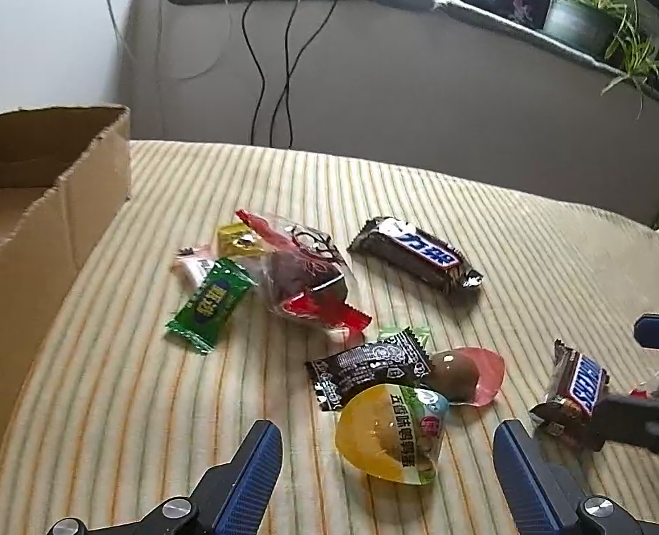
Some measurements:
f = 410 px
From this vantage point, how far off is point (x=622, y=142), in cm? Approximately 66.2 centimetres.
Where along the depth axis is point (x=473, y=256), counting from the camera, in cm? Approximately 27.8 centimetres.
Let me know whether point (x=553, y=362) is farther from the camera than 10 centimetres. Yes.
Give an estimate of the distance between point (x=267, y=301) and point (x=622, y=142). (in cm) Approximately 83.4 centimetres.
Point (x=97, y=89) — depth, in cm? Approximately 47.5 centimetres.
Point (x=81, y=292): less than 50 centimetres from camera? Yes.
